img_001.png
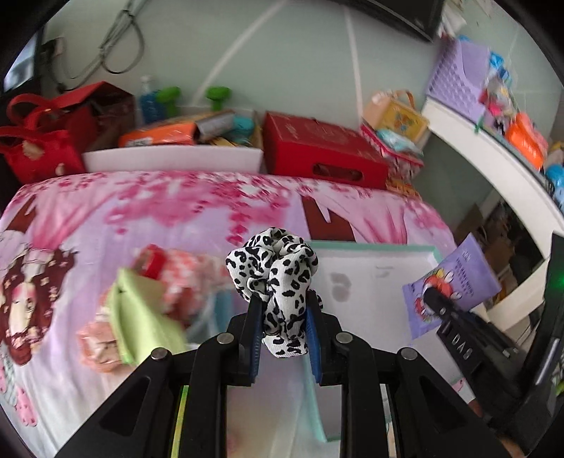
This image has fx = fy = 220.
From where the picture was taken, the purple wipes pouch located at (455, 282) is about 14.7 cm away.
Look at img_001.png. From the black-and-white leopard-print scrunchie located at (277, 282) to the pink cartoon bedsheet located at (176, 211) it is 24.9 cm.
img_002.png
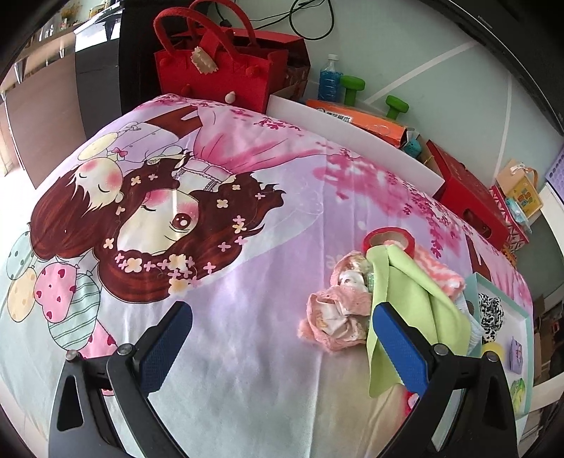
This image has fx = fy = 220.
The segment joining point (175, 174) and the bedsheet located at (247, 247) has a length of 12.5 cm.
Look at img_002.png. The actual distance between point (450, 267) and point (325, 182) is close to 22.9 cm.
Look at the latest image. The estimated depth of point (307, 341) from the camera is 15.4 cm.
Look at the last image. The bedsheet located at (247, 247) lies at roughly 18.9 cm from the camera.
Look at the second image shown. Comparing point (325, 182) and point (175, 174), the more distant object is point (325, 182).
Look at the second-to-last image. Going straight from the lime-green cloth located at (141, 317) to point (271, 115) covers 60.3 cm.
